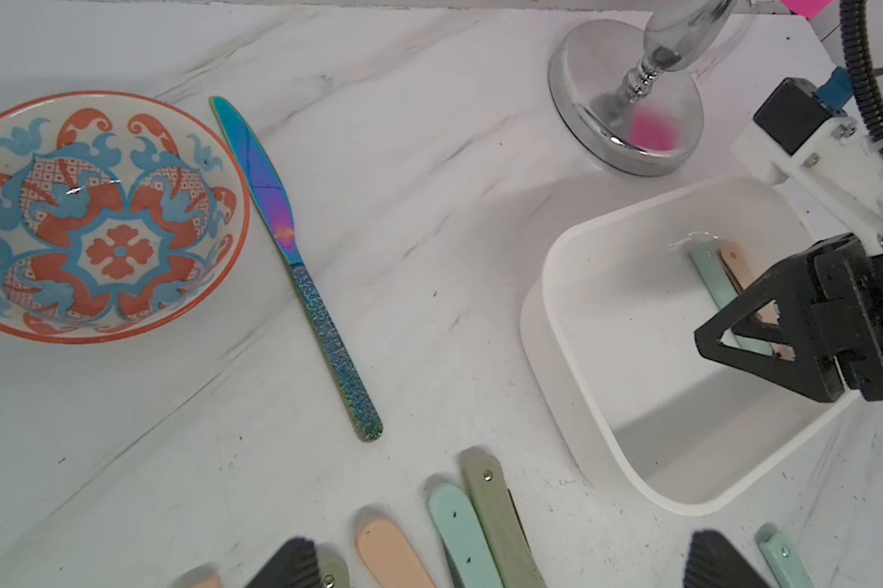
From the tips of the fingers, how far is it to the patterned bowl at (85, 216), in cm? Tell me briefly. About 28.8 cm from the patterned bowl at (85, 216).
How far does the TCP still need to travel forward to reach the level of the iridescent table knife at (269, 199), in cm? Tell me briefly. Close to 24.8 cm.
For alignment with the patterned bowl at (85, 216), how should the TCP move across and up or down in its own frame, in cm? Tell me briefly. Move the gripper 20.7 cm left and 2.6 cm down.
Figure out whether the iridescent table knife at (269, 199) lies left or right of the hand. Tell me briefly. Left for the iridescent table knife at (269, 199).
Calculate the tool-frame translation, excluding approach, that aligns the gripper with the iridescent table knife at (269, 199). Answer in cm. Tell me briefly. Move 13.0 cm left and 3.8 cm down.
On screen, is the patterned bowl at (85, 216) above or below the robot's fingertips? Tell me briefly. In the frame, the patterned bowl at (85, 216) is above the robot's fingertips.
